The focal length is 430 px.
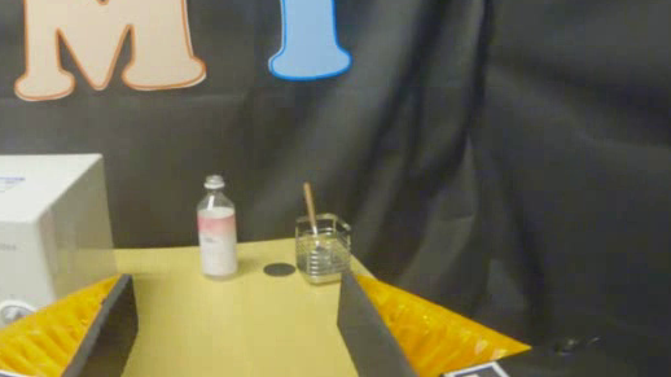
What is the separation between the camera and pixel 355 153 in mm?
801

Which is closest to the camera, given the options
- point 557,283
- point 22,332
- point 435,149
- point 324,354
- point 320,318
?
point 22,332

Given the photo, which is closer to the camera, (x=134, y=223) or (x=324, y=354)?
(x=324, y=354)

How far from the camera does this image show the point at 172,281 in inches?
25.00

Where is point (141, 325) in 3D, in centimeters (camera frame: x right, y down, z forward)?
(-24.6, 22.7, 50.2)

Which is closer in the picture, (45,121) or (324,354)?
(324,354)

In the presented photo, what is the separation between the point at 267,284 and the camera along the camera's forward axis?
65.4cm

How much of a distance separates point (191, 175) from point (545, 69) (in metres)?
0.70

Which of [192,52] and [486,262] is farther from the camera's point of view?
[486,262]

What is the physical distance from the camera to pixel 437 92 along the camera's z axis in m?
0.83

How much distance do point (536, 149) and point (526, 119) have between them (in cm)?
7.0

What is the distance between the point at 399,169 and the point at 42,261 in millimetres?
698

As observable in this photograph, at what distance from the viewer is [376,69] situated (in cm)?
76.3

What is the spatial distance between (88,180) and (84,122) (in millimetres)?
274

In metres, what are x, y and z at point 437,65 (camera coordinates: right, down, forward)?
(0.219, -0.274, 0.812)

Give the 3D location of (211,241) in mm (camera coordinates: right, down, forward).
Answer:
(-193, 102, 646)

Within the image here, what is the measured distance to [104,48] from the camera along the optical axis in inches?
23.54

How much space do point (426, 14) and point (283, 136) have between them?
0.39 m

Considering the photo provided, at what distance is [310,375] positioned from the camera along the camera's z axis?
435mm

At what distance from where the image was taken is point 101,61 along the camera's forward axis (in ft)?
1.98

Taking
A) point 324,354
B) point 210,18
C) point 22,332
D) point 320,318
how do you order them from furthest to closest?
point 210,18
point 320,318
point 324,354
point 22,332

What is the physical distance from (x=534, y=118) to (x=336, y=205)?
1.426 feet

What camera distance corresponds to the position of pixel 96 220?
0.46 metres
